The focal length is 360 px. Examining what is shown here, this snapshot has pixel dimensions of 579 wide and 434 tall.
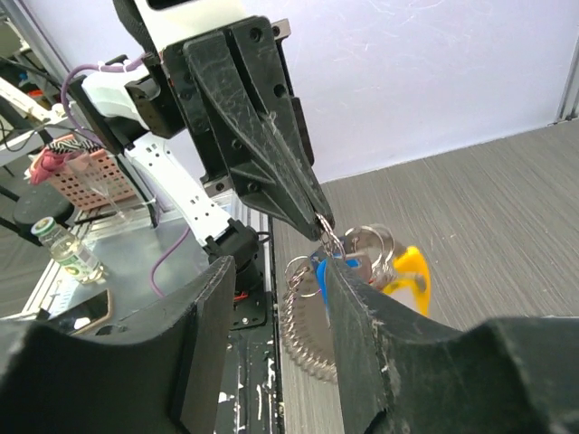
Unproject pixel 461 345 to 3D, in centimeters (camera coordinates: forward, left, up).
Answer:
(4.1, -2.0, -1.4)

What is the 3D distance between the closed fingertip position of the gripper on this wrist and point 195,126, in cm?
11.0

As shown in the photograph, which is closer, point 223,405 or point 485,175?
point 223,405

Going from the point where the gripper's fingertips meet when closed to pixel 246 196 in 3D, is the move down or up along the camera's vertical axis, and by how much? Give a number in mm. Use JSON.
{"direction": "up", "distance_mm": 34}

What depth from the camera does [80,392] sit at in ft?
0.140

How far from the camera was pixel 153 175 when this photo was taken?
1.777ft

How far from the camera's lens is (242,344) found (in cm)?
58.9

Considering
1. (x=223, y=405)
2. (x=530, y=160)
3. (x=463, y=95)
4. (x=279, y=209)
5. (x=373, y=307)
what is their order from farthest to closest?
(x=463, y=95)
(x=530, y=160)
(x=223, y=405)
(x=279, y=209)
(x=373, y=307)

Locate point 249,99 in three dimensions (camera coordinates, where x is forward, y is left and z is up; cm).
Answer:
(19.3, 1.9, 6.6)

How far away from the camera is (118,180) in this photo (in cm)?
90.0

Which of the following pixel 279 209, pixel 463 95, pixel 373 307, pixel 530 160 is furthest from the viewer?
pixel 463 95

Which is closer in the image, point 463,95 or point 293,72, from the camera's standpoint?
point 293,72

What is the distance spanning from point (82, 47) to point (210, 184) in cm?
62.0

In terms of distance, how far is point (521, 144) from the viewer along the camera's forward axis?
760 mm

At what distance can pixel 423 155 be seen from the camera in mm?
843

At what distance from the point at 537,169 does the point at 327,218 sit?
71.1 cm

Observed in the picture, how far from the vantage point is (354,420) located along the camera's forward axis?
0.089 meters

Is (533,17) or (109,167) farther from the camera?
(109,167)

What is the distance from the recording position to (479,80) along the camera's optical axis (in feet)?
2.485

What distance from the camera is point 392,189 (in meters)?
0.766

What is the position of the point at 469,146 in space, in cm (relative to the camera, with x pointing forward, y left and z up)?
(79.9, -42.0, 16.8)

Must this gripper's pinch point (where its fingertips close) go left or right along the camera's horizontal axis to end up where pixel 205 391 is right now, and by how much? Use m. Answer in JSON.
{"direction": "left", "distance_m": 0.019}

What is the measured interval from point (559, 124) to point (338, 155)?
485mm

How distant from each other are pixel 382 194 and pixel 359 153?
0.506 feet

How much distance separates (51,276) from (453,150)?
100.3cm

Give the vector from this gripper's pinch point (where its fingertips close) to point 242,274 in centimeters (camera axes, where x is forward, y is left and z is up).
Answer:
(47.6, 7.1, -7.6)

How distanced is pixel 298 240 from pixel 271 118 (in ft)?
1.805
